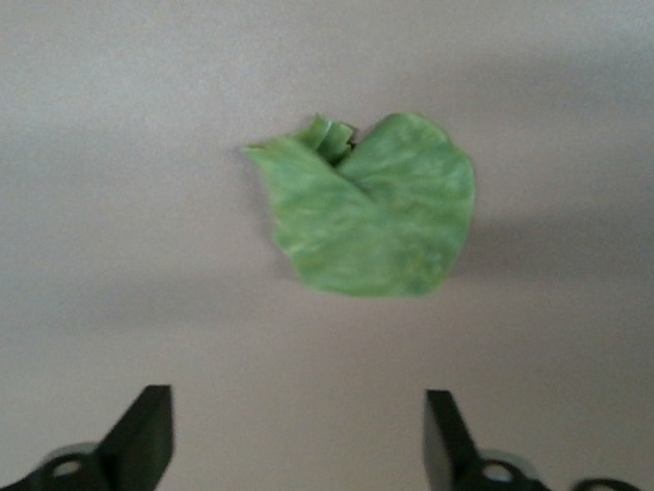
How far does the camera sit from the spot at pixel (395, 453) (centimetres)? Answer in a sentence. In camera coordinates, the spot at pixel (395, 453) has a depth of 34.9 centimeters.
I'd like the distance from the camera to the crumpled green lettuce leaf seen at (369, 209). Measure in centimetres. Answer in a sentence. Seen from the camera, the crumpled green lettuce leaf seen at (369, 209) lies at a depth of 29.1 centimeters.
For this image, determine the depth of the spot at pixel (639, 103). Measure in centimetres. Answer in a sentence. In this image, the depth of the spot at pixel (639, 103) is roughly 27.5 centimeters.
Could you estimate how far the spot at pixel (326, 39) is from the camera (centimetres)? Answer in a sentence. The camera is separated from the spot at pixel (326, 39) by 28.1 centimeters.
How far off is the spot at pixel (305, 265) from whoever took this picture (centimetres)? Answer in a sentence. Relative to the camera, the spot at pixel (305, 265) sits at a depth of 31.2 centimeters.
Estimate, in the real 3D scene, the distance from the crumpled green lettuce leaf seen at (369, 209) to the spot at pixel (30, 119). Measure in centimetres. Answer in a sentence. The real-world distance between the crumpled green lettuce leaf seen at (369, 209) and the spot at pixel (30, 119) is approximately 20.1 centimeters.
